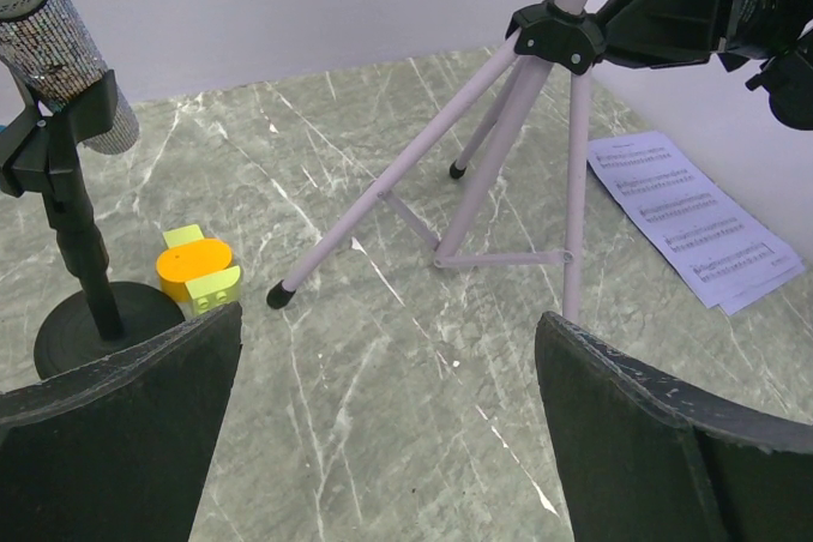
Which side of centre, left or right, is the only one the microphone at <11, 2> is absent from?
right
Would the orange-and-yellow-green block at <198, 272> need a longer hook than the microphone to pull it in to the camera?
yes
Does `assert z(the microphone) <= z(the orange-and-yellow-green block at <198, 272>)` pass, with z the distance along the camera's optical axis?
yes
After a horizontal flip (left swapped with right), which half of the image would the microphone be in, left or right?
right
